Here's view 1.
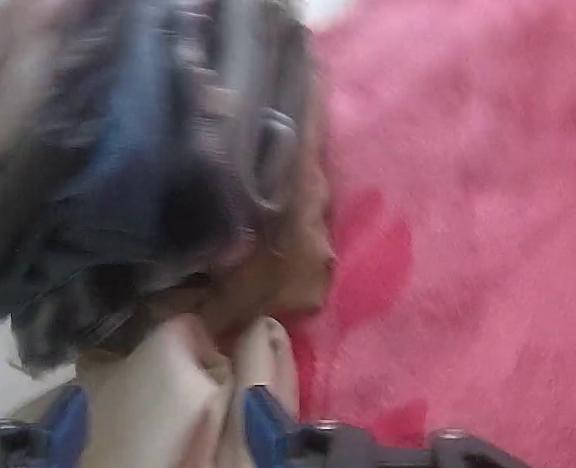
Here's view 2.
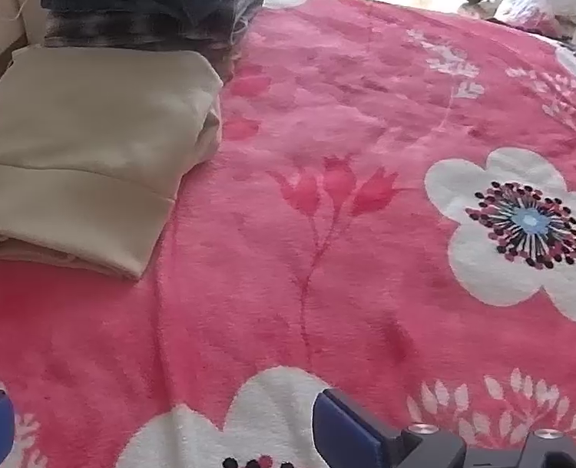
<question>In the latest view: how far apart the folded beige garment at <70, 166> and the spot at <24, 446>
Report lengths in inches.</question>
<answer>About 10.4 inches.</answer>
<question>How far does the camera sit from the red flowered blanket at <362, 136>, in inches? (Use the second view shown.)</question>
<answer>About 22.9 inches.</answer>
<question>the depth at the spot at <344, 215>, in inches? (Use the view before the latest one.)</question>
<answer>About 10.4 inches.</answer>
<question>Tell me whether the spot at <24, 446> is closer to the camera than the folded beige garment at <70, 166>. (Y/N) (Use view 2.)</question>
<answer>Y.</answer>
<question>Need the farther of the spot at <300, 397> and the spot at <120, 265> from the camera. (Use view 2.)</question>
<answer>The spot at <120, 265>.</answer>
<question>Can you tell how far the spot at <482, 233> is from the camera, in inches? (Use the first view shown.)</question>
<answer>About 8.1 inches.</answer>
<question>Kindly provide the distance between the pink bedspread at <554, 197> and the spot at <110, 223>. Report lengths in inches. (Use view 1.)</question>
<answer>About 6.5 inches.</answer>
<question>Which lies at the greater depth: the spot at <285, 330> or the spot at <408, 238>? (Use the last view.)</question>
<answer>The spot at <408, 238>.</answer>
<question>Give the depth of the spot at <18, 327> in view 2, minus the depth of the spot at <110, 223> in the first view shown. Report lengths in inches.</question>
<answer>8.4 inches.</answer>
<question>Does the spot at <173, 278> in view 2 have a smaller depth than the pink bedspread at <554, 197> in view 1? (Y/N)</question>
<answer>N.</answer>
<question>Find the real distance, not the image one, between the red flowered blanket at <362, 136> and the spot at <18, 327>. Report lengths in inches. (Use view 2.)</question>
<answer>About 15.0 inches.</answer>
